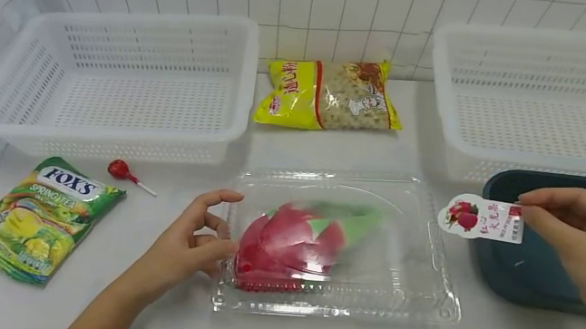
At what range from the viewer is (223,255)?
39.1cm

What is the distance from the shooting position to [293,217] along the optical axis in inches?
17.23

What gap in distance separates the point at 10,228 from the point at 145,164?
0.179 metres

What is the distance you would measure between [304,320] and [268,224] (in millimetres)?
121

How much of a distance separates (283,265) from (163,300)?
150 millimetres

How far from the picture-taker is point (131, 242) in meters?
0.505

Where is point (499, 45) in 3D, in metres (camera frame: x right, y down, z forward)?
(0.290, -0.187, 0.650)

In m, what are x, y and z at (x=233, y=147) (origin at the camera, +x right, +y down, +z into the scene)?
(-0.083, -0.026, 0.592)

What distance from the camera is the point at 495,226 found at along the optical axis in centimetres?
42.0

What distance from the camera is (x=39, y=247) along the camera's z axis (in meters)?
0.462

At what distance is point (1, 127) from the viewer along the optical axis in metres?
0.531

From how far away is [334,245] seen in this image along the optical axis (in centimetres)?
44.4

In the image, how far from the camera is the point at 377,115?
616mm

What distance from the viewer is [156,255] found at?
39.1cm

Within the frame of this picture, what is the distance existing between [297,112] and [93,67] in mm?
347

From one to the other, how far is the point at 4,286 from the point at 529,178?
0.605m

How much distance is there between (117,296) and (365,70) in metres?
0.477

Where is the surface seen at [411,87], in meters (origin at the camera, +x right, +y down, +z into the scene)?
(0.182, -0.133, 0.698)
